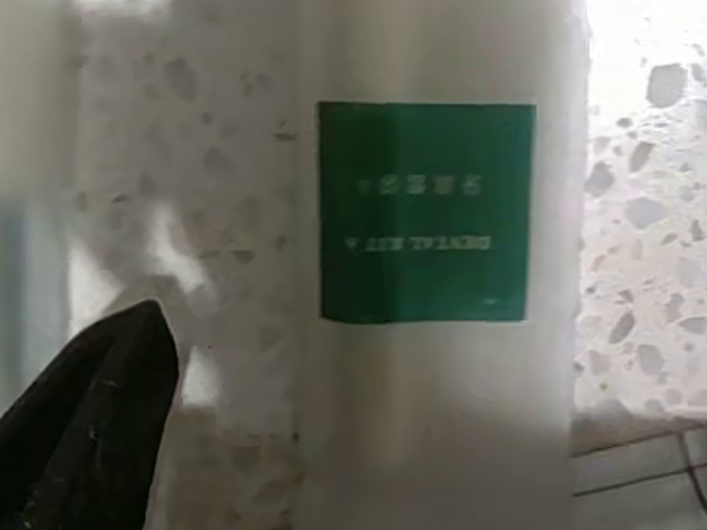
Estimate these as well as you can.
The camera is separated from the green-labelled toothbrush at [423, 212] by 13.1 cm.
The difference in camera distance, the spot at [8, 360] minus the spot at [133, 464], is 3.9 cm.
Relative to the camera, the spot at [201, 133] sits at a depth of 14.6 cm.
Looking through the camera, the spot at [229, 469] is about 15.4 cm away.
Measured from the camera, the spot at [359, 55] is 13.0 cm away.
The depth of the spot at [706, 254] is 14.1 cm.
